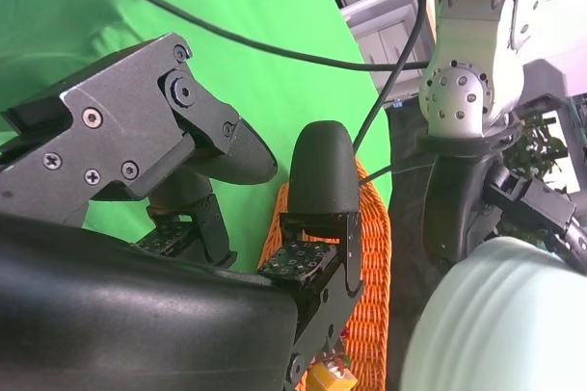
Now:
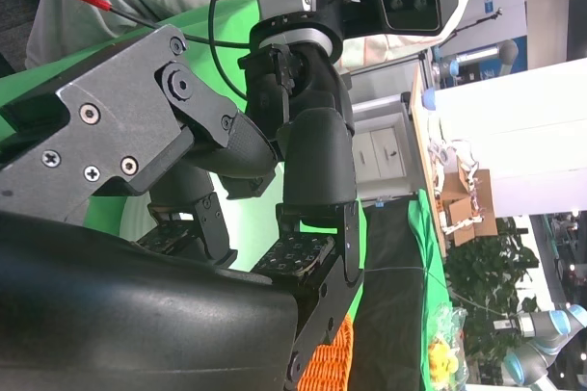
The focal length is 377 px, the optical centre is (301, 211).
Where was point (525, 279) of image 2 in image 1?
[554, 171]
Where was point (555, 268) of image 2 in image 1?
[584, 156]
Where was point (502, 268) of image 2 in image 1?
[529, 162]
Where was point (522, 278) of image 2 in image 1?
[551, 170]
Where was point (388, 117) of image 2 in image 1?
[397, 12]
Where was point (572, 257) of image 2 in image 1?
out of view
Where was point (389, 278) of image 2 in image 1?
[417, 178]
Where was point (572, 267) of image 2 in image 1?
out of view
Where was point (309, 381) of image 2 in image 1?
hidden
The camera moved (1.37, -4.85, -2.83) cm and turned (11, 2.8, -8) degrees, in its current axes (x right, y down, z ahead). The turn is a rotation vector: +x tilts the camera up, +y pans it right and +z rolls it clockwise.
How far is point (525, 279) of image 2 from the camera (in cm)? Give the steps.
Match in image 1: (554, 171)
Lens distortion: small
Without the rotation = (554, 171) rotated by (-11, -2.8, 8) degrees = (528, 277)
Shift in x = 528 - 525 = 3 px, too small to triangulate
Depth: about 444.5 cm
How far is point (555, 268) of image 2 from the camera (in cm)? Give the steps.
Match in image 1: (584, 156)
Lens distortion: small
Without the rotation = (584, 156) rotated by (-11, -2.8, 8) degrees = (556, 266)
Shift in y = 266 - 268 = -2 px, too small to triangulate
Depth: about 538.9 cm
